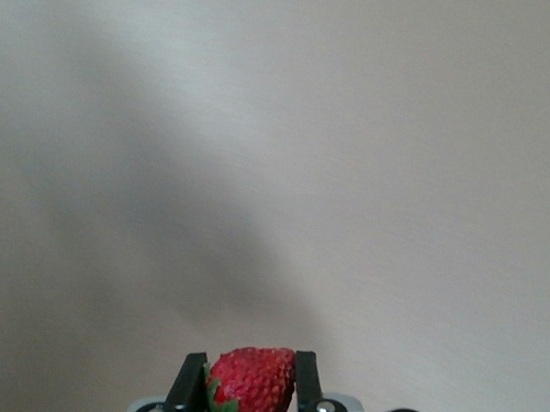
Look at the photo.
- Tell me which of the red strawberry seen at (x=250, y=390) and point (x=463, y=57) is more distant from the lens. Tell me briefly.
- Point (x=463, y=57), I'd say.
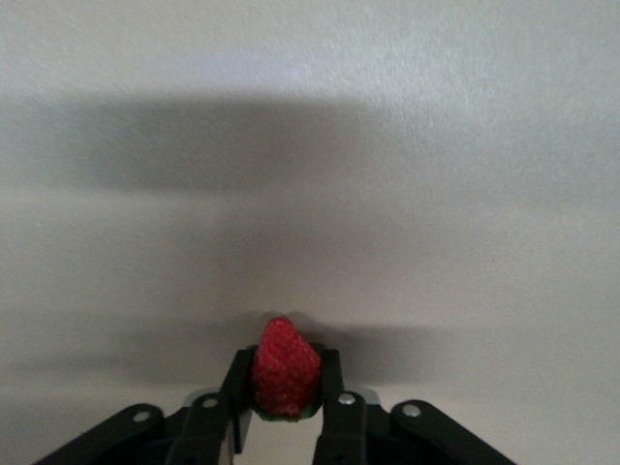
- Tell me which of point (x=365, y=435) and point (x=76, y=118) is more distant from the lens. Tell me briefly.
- Point (x=76, y=118), I'd say.
